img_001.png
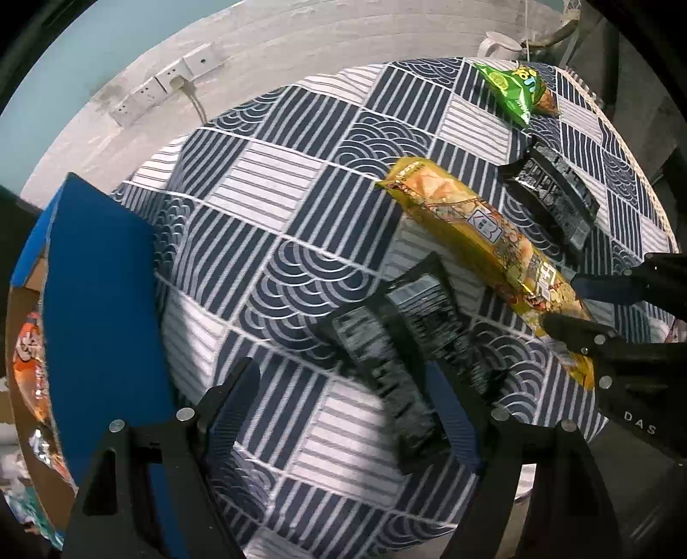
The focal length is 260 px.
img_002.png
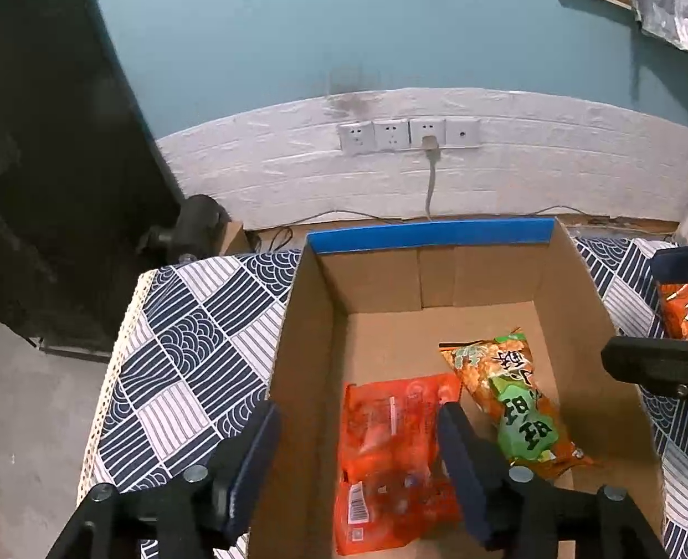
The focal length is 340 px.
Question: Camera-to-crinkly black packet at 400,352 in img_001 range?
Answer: Roughly 14.1 cm.

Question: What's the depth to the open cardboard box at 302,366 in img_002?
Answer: Roughly 25.2 cm.

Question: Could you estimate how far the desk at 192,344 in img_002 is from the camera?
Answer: Roughly 36.9 cm.

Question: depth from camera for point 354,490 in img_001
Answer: Roughly 13.3 cm.

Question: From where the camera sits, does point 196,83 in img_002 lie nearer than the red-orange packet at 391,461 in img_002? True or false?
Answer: False.

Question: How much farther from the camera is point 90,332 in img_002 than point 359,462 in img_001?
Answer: 53.8 cm.

